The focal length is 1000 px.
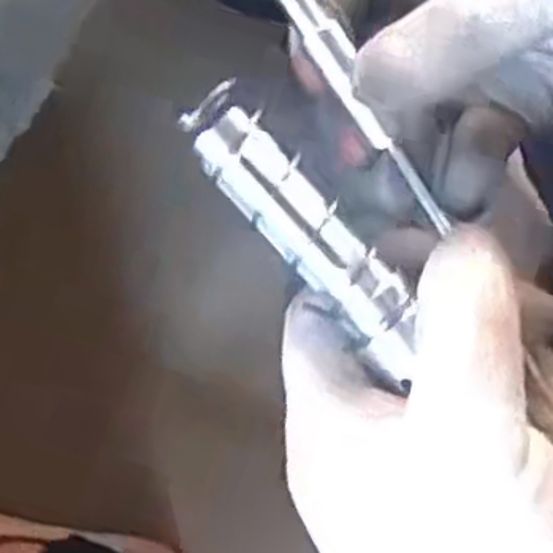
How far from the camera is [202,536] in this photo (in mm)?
875

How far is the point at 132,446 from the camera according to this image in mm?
849

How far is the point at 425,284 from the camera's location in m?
0.244

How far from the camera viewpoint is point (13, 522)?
845mm

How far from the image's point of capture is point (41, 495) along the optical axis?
861 mm

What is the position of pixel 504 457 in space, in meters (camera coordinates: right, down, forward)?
(0.050, 0.039, 0.224)

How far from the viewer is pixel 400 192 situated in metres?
0.259

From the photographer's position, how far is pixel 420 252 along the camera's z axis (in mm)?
255

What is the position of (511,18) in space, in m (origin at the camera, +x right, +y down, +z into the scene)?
(0.058, -0.063, 0.238)

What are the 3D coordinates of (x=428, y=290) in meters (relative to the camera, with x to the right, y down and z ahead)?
(0.037, 0.003, 0.244)

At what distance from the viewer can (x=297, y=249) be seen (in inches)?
9.81

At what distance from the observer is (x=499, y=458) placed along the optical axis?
224 millimetres
